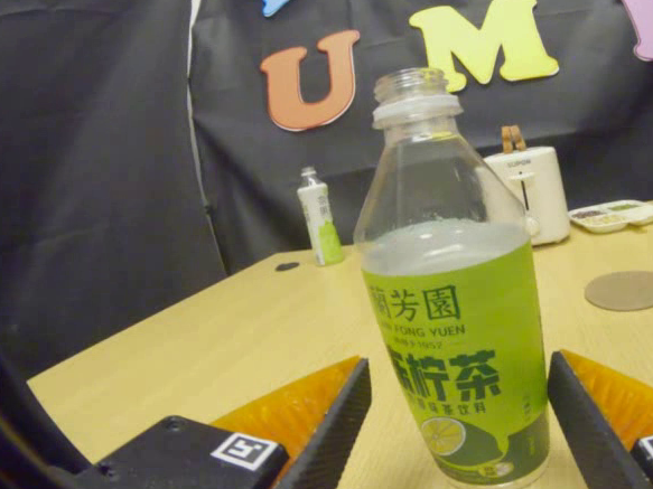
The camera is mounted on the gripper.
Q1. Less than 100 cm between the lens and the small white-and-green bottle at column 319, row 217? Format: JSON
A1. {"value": true}

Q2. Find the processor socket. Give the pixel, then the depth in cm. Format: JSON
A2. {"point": null, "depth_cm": null}

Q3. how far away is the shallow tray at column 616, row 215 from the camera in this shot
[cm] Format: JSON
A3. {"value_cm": 44.3}

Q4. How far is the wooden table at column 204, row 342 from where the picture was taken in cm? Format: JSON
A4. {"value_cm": 41.2}

